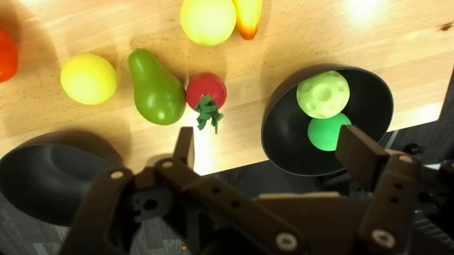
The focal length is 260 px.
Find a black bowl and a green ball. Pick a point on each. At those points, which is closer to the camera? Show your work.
Black bowl: pixel (51, 167), depth ~ 41.1 cm
Green ball: pixel (324, 128), depth ~ 34.5 cm
Comparison: 34.5 < 41.1
Closer: green ball
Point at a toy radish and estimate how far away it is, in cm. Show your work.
Location: (205, 91)
Edge pixels: (186, 98), (223, 104)
Apparent size = sqrt((223 - 186)**2 + (104 - 98)**2) = 37 px
Actual size ~ 4.5 cm
Distance from the camera = focal length * actual size / apparent size = 260 * 4.5 / 37 = 31.6 cm
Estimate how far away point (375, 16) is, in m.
0.319
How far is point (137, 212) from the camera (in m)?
0.104
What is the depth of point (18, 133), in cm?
38.3
